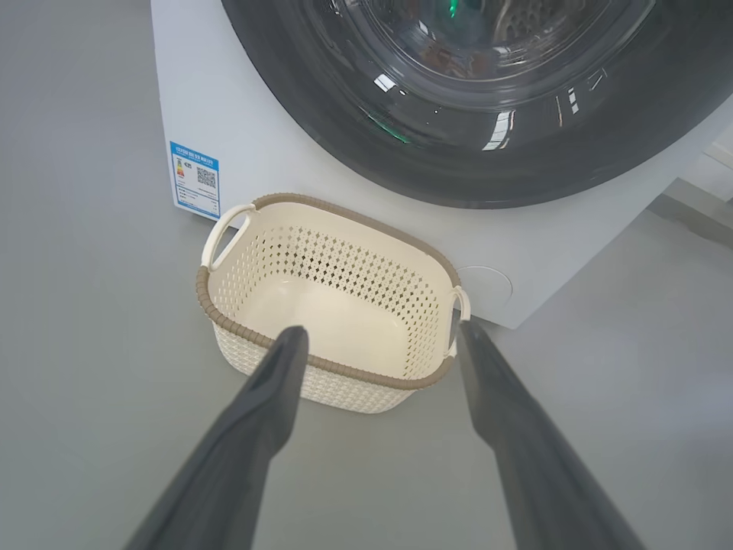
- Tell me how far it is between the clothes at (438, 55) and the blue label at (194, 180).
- 34.7 centimetres
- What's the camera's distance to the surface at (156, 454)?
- 38.3 centimetres
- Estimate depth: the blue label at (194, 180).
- 50.7 centimetres
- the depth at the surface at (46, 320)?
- 43.1 centimetres
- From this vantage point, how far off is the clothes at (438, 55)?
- 35.7 centimetres
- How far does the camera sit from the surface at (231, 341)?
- 37.3 centimetres
